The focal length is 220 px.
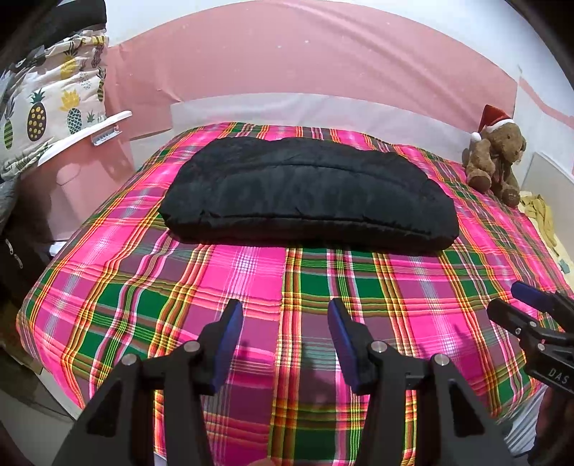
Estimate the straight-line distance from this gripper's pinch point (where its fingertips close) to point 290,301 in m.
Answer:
0.13

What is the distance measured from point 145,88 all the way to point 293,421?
126.7 centimetres

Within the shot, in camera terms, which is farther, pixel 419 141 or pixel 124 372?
pixel 419 141

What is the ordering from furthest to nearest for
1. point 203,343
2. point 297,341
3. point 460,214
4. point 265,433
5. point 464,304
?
point 460,214, point 464,304, point 297,341, point 265,433, point 203,343

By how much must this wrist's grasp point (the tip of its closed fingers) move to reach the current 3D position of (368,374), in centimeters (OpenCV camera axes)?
(3.0, 1.1, -6.6)

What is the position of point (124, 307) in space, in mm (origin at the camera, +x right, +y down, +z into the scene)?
(-196, 76, 214)

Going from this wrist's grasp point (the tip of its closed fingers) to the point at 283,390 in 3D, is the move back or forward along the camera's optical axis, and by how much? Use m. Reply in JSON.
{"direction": "forward", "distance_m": 0.043}

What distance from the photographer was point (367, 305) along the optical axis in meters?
0.25

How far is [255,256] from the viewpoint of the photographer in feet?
1.00

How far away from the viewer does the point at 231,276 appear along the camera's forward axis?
0.28 m

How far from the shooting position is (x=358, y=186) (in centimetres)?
28.9

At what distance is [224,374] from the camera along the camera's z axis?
75 mm

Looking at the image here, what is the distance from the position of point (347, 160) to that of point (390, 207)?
0.10 meters

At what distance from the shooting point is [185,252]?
0.30 m

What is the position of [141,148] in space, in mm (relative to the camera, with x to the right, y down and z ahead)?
(-759, -523, 920)

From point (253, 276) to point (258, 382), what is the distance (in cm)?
13.7

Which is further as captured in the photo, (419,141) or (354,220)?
(419,141)

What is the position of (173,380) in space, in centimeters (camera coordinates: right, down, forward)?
(-3.6, 4.4, 5.6)

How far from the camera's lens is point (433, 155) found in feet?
2.48

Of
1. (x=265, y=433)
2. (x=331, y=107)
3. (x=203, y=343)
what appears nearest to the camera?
(x=203, y=343)

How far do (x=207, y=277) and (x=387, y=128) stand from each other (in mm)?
925

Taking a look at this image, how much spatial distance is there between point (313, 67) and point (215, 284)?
2.844 feet

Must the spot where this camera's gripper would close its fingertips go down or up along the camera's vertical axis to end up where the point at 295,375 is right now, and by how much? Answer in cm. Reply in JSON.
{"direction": "down", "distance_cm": 8.9}

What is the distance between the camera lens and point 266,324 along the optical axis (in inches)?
8.95

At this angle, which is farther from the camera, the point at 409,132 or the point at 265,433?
the point at 409,132

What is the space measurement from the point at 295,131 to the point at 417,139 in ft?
1.83

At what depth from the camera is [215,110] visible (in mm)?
802
